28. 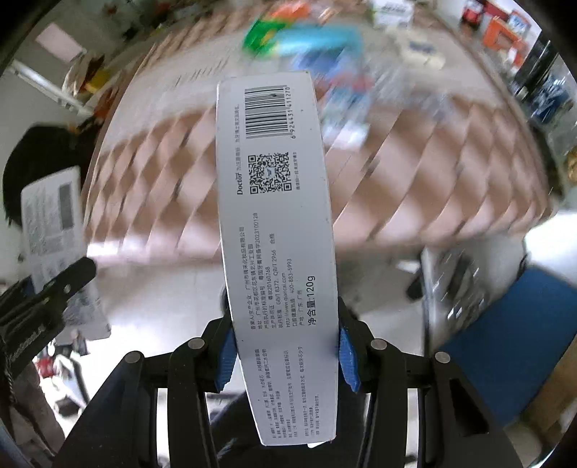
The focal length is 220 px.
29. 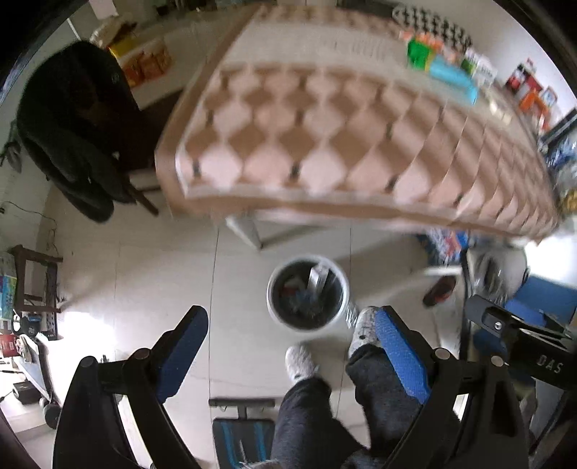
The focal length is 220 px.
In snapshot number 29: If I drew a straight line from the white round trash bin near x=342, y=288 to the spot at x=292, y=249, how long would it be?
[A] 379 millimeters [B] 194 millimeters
A
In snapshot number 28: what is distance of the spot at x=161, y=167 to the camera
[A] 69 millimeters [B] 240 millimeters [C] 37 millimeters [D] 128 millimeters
B
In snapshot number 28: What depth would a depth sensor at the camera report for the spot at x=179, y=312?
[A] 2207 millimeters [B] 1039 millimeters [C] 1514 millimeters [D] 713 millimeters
B
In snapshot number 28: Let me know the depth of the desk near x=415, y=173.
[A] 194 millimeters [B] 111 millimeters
A
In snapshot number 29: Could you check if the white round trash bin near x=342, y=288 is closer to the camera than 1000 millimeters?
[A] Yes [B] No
A
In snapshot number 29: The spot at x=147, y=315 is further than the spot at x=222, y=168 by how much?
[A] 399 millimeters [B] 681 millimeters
B
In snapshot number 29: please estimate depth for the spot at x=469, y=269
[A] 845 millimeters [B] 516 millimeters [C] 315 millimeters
B
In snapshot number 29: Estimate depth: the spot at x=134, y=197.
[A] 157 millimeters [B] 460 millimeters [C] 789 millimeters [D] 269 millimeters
C
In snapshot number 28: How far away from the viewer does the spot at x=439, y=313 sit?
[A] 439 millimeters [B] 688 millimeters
A
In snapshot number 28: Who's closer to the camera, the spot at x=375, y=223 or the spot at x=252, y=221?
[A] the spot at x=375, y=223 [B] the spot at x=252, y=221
B
